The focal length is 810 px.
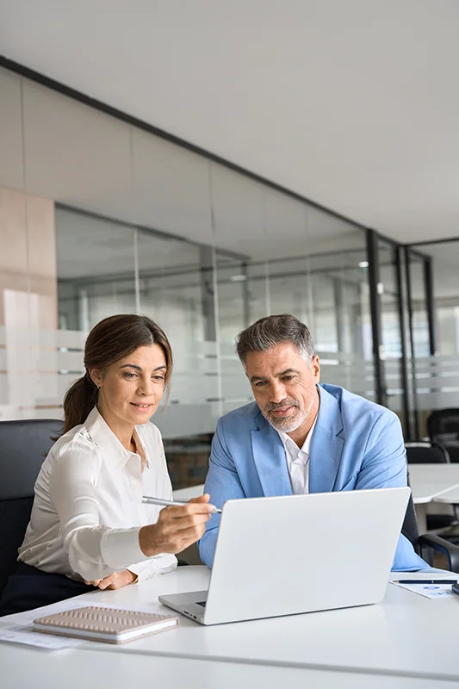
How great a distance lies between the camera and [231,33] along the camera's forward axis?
399cm

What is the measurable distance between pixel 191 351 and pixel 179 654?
4.46 metres

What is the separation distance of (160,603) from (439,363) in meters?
8.32

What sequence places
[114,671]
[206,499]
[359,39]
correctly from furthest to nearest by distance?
1. [359,39]
2. [206,499]
3. [114,671]

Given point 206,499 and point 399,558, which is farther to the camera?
point 399,558

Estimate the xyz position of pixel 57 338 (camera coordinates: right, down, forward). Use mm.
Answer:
(-947, -35, 4473)

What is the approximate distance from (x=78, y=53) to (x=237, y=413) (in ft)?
8.69

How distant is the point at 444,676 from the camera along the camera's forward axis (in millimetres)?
1214

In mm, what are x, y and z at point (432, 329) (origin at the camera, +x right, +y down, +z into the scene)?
(2415, -179, 9672)

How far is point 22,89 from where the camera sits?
14.5 feet

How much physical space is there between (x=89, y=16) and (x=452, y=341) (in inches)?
266

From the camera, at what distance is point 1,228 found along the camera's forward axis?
4.15 meters

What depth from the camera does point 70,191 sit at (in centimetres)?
469

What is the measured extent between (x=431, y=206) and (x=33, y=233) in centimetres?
500

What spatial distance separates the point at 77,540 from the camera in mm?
1768

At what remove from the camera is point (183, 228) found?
5.81m

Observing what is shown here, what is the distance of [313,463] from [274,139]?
157 inches

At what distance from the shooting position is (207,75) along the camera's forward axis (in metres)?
4.54

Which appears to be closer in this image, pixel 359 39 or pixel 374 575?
pixel 374 575

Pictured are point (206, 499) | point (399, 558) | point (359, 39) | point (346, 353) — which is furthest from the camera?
point (346, 353)

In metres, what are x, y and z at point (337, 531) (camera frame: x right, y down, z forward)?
(0.20, 0.35, 1.54)

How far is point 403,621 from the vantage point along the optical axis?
5.00 feet

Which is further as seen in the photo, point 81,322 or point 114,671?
point 81,322
